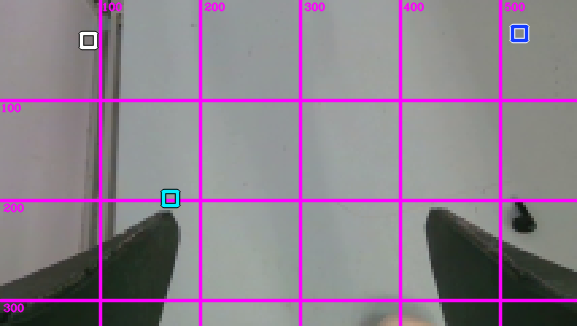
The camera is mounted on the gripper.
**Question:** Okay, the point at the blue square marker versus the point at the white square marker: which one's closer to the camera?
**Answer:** point at the blue square marker

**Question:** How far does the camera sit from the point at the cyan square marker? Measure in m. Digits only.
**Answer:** 0.461

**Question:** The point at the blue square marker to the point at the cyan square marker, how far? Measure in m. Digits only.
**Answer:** 0.411

